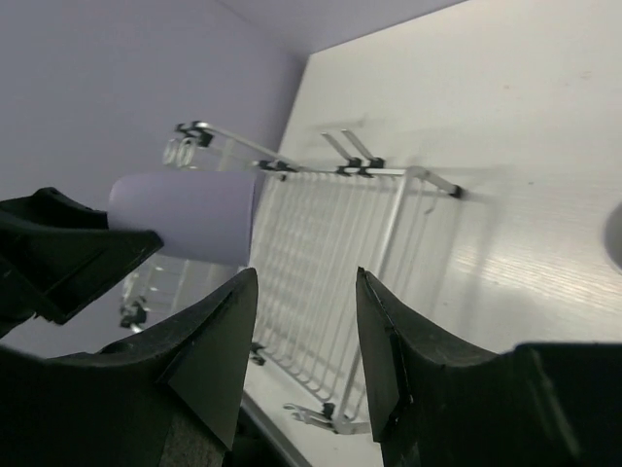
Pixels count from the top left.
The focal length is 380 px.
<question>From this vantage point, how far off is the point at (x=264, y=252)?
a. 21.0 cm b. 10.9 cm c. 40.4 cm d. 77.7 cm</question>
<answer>d</answer>
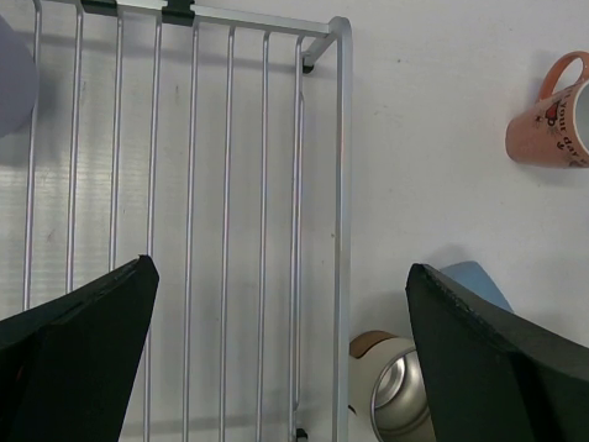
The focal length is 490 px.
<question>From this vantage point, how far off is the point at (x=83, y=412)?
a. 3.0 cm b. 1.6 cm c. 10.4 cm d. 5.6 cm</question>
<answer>c</answer>
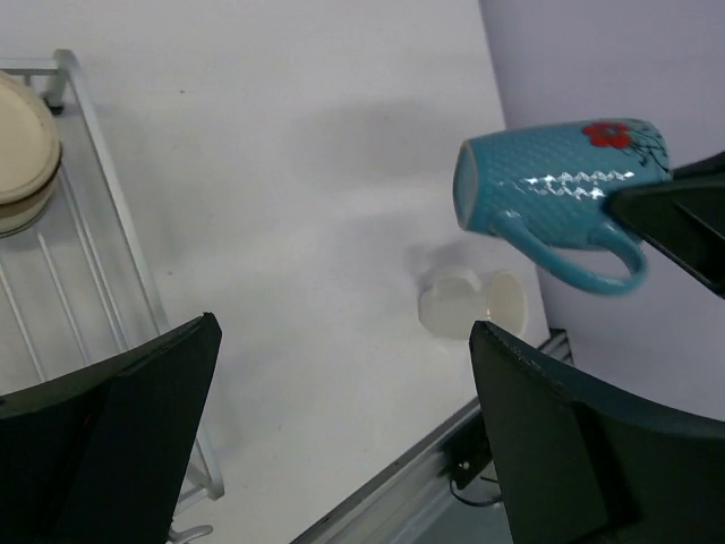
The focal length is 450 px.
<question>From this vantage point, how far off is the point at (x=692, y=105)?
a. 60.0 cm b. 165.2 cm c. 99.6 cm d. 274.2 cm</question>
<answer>a</answer>
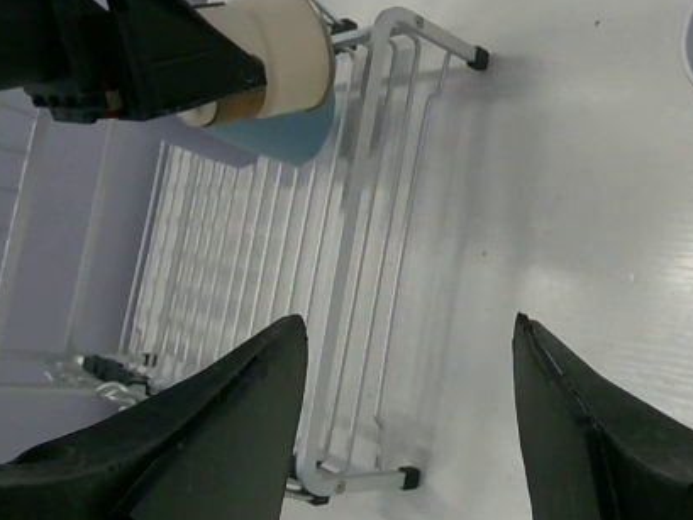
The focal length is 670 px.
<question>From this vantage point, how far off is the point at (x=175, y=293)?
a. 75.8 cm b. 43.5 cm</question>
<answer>a</answer>
